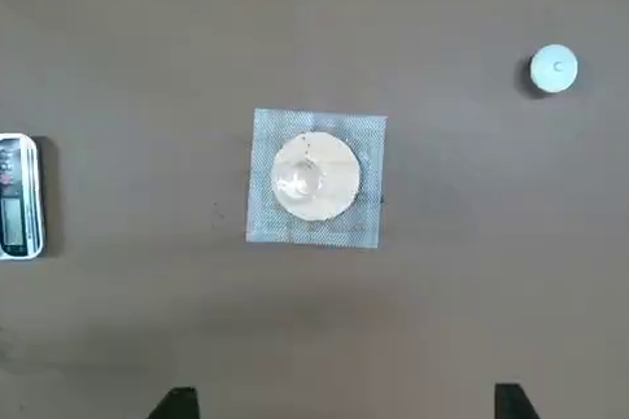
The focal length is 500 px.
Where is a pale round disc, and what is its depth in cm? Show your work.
Position in the image: (315, 171)
Edges: (271, 177), (359, 177)
Apparent span = 359 - 271 = 88 px
Actual span ≈ 8.2 cm
Distance from the camera = focal length × actual span / apparent span = 500 × 8.2 / 88 = 46.6 cm
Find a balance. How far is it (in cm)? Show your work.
Position in the image: (1, 165)
Edges: (3, 134), (3, 258)
Apparent span = 258 - 134 = 124 px
Actual span ≈ 14.7 cm
Distance from the camera = focal length × actual span / apparent span = 500 × 14.7 / 124 = 59.3 cm
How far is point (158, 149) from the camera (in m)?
0.600
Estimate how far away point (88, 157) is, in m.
0.603
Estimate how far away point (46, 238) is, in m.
0.610
